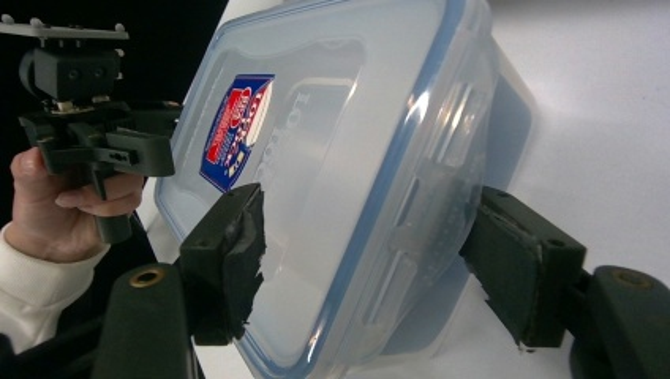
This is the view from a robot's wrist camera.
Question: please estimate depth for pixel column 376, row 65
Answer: 3.8 inches

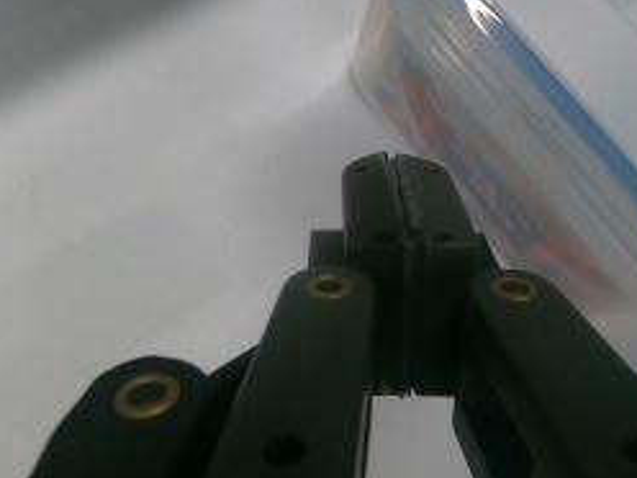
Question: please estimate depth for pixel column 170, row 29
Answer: 6.5 inches

